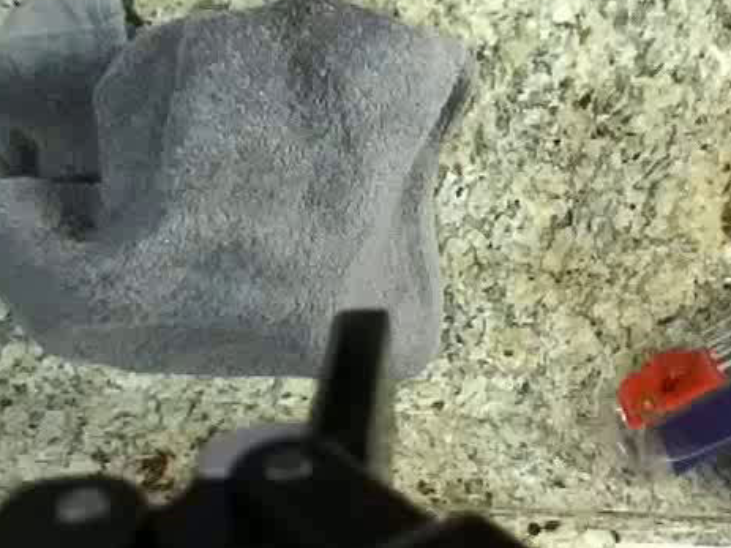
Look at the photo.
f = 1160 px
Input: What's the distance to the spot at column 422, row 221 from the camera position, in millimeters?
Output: The range from the camera to the spot at column 422, row 221 is 577 mm.
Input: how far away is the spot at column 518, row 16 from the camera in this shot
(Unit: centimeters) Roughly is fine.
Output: The camera sees the spot at column 518, row 16 at a depth of 59 cm.
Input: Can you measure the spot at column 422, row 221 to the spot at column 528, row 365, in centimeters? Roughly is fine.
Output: The straight-line distance between the spot at column 422, row 221 and the spot at column 528, row 365 is 18 cm.
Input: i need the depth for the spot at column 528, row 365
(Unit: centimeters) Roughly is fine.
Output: The spot at column 528, row 365 has a depth from the camera of 72 cm.
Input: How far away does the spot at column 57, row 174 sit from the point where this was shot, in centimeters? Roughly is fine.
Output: The spot at column 57, row 174 is at a depth of 56 cm.
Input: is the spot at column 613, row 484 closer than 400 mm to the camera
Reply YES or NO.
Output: NO
